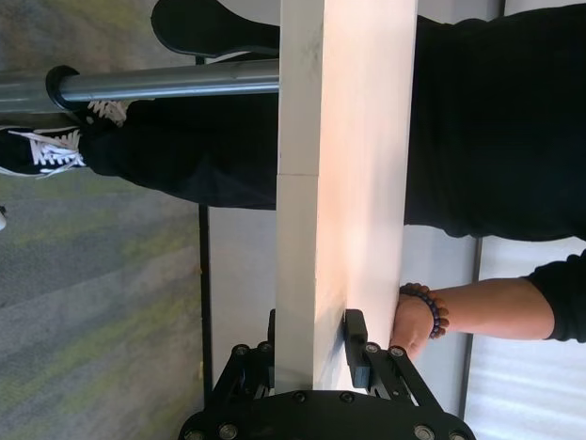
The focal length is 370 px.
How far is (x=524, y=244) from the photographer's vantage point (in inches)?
42.55

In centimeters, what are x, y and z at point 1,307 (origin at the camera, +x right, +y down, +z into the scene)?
(-62.1, 18.7, 77.7)

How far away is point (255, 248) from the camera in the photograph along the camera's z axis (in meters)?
1.407

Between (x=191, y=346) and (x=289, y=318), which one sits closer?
(x=289, y=318)

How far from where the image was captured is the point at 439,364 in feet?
4.020

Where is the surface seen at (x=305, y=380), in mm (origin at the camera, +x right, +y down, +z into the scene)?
(4, 54, 124)

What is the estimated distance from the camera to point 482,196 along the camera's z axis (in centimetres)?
55.9

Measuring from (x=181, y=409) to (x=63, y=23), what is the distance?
1.322m

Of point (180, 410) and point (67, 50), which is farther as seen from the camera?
point (180, 410)

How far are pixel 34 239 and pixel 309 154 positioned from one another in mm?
939

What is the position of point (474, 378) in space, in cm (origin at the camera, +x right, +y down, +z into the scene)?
(57.6, 50.3, 117.1)

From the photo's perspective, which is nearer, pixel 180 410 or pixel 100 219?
pixel 100 219

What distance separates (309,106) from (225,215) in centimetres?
134.3

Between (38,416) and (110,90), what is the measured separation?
87.8 centimetres

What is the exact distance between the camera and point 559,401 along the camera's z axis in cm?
109.6

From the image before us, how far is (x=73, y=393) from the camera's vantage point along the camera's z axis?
0.959 metres

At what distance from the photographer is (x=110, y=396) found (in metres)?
1.077

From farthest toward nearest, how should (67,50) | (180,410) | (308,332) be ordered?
1. (180,410)
2. (67,50)
3. (308,332)

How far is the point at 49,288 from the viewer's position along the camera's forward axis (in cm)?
87.7

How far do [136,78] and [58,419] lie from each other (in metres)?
0.955

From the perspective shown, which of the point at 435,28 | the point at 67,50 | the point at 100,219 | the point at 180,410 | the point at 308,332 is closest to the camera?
the point at 308,332

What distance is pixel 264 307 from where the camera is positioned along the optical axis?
1430mm

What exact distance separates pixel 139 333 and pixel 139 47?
34.77 inches
